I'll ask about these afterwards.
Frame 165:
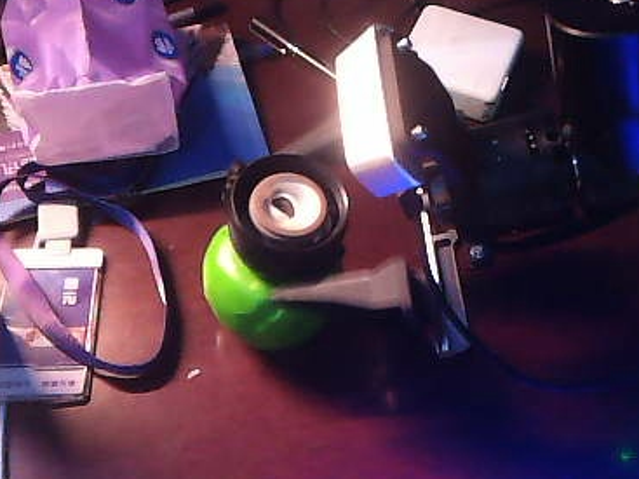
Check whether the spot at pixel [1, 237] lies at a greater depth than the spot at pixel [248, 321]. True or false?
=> true
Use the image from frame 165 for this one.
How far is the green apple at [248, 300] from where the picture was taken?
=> 16.8 inches
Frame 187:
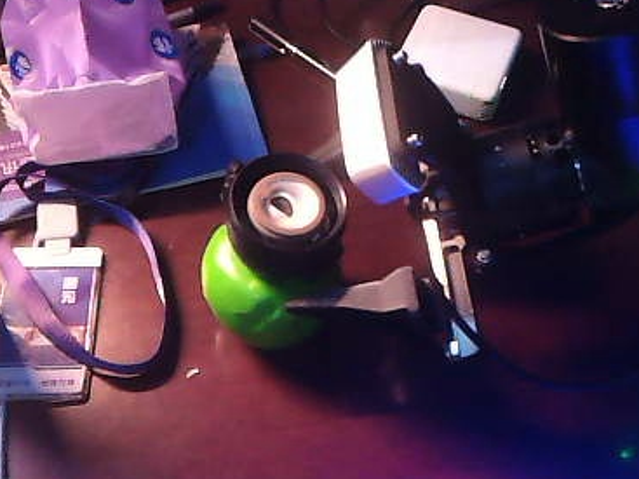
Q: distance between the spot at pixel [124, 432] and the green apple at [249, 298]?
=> 4.3 inches
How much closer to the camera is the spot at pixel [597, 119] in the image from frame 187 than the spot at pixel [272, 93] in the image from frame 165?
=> 10.1 inches
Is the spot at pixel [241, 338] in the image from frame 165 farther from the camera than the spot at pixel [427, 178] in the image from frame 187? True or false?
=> true
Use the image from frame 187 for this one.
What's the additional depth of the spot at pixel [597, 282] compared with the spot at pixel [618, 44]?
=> 7.6 inches
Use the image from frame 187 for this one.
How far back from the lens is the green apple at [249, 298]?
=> 16.8 inches
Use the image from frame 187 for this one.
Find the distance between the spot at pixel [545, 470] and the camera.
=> 17.4 inches
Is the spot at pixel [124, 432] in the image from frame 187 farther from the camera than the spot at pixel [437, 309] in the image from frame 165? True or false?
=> true
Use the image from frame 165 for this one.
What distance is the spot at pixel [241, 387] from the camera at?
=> 18.3 inches
